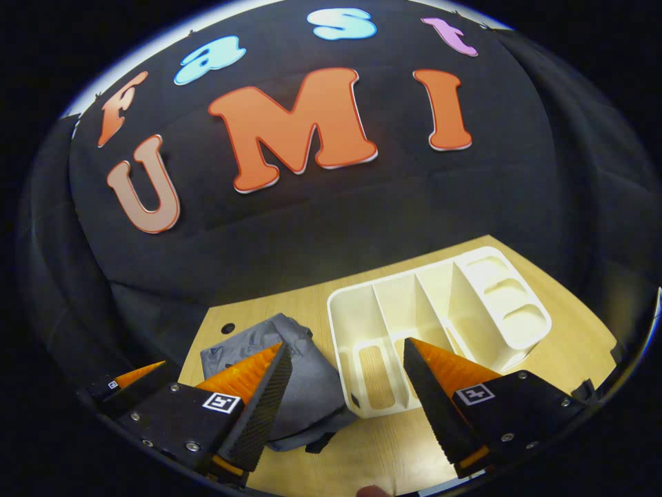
z offset pixel [291, 313] from pixel [299, 158] - 5.4 in.
closer to viewer pixel [378, 109] vs pixel [513, 262] - Pixel [378, 109].
estimated depth of pixel [325, 201] - 21.1 in.
pixel [243, 296] distance from lens - 25.7 in.
pixel [161, 271] depth value - 21.2 in.
